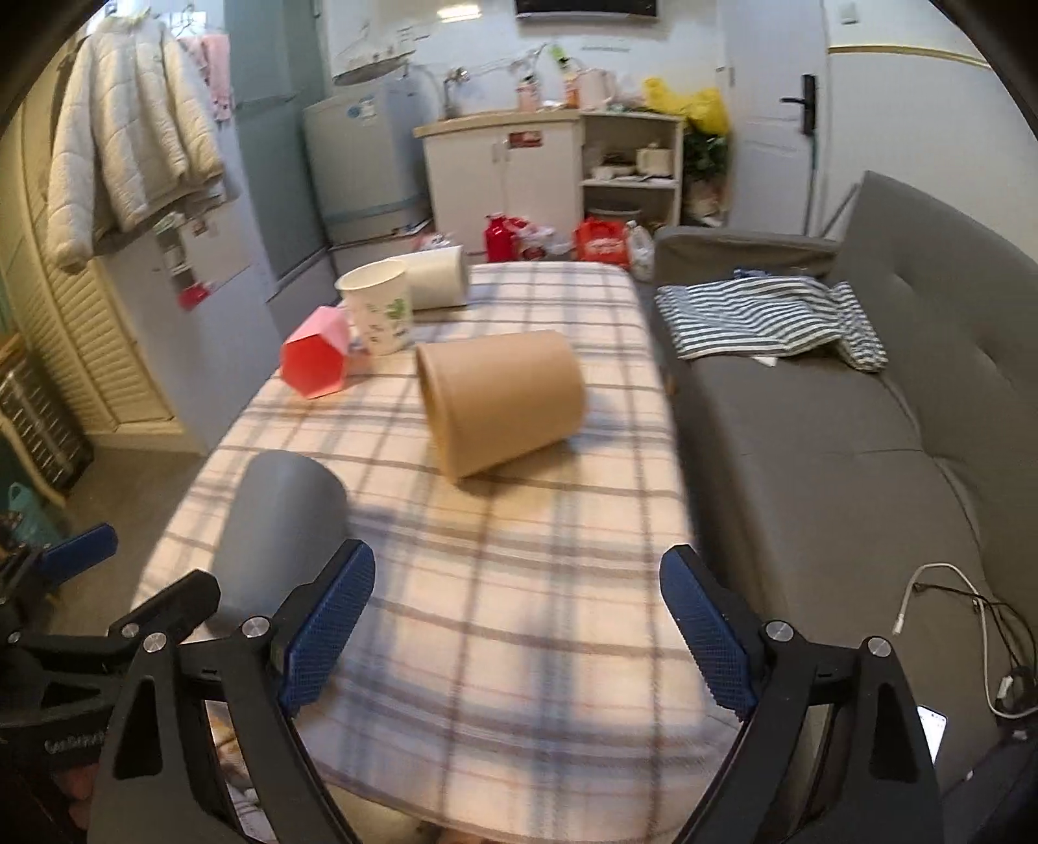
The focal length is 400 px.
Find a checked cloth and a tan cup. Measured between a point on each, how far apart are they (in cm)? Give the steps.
Checked cloth: at (517, 687), depth ≈ 16.1 cm
Tan cup: at (499, 397), depth ≈ 21.4 cm
Gap across the image ≈ 13.8 cm
Depth gap = 21.4 - 16.1 = 5.3 cm
Total distance = √(gap across the image² + depth gap²) = √(13.8² + 5.3²) = 14.8 cm
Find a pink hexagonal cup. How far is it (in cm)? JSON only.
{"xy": [315, 356], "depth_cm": 31.8}
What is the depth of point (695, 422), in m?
0.682
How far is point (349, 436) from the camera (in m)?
0.298
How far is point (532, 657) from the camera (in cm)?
17.1
